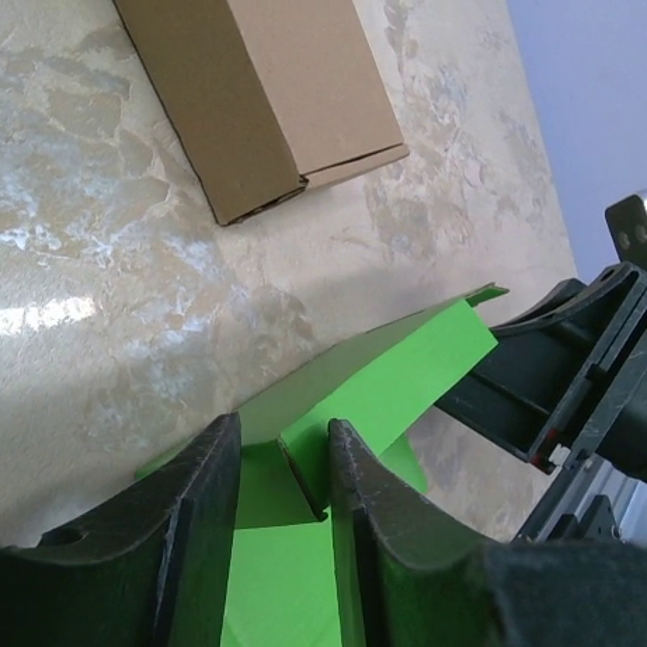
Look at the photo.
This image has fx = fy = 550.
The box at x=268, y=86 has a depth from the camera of 7.8 inches.
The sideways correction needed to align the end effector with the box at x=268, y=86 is 0.3 inches left.
